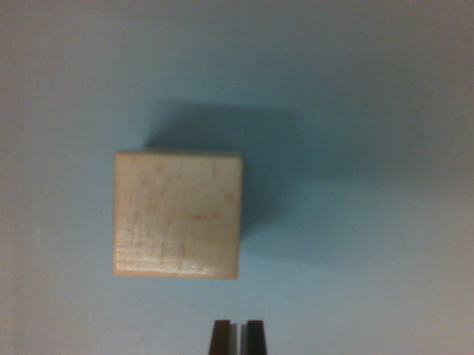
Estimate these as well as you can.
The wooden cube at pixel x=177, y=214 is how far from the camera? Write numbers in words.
One hundred fifty-eight millimetres
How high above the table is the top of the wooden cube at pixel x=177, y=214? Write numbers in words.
Forty-two millimetres
